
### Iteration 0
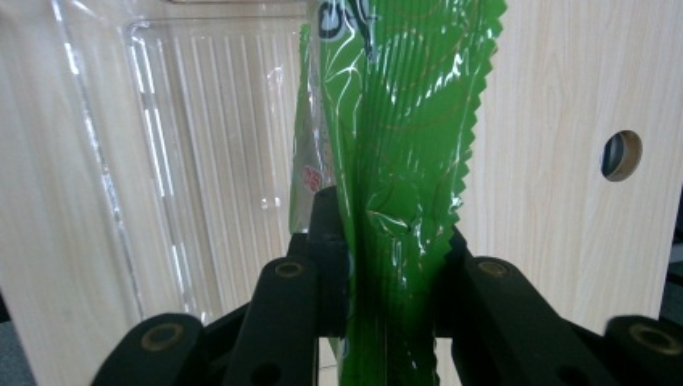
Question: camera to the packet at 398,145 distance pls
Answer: 6.9cm

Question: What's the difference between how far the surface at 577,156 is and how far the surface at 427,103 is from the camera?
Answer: 25.1cm


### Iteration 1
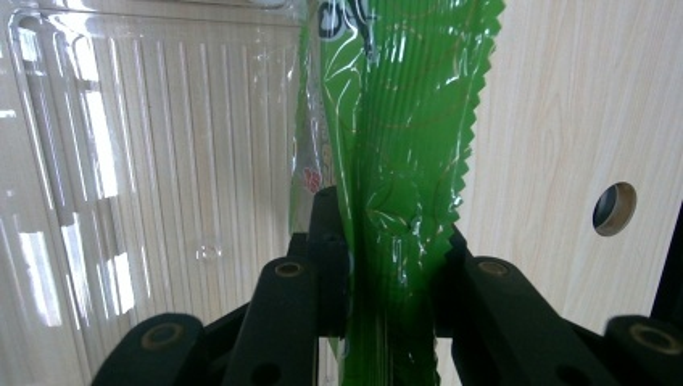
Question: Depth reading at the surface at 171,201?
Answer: 19.6cm

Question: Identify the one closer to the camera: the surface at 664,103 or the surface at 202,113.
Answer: the surface at 202,113

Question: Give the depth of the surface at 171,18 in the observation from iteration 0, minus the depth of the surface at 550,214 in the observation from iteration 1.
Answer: -5.9cm

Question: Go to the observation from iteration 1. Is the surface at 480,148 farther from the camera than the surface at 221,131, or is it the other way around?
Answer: the surface at 480,148


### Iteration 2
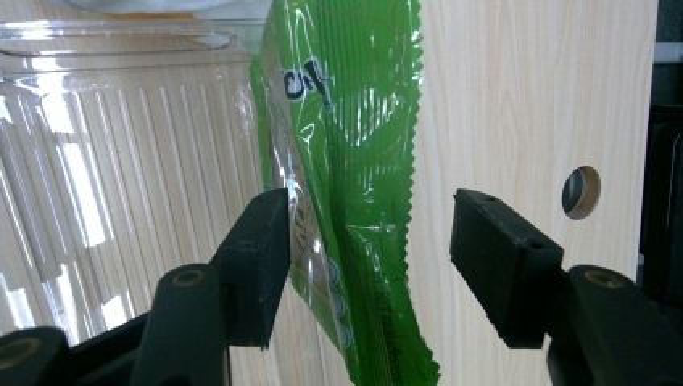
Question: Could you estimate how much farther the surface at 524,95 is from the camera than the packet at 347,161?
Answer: 19.0cm

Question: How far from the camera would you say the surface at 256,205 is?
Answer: 8.9cm

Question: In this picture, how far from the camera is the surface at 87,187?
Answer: 18.7cm

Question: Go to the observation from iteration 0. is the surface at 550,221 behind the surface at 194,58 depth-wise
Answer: yes


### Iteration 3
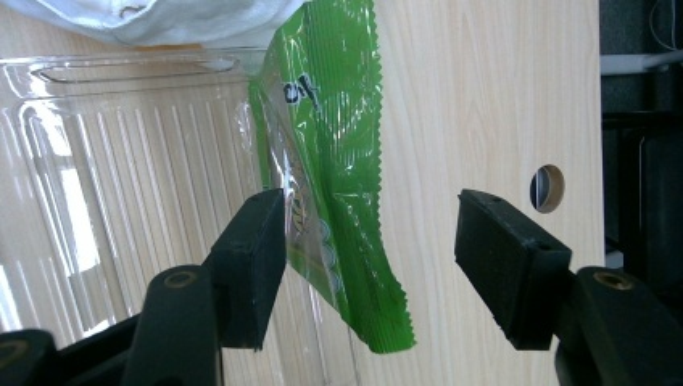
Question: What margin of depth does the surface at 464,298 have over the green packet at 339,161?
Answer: 21.0cm

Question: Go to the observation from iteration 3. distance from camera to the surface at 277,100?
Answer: 10.5cm

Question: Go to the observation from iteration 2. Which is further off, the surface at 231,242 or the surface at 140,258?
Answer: the surface at 140,258

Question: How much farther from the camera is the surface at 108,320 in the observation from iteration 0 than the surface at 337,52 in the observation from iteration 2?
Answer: 17.6cm

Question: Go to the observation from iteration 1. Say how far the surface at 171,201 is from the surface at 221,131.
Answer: 4.9cm

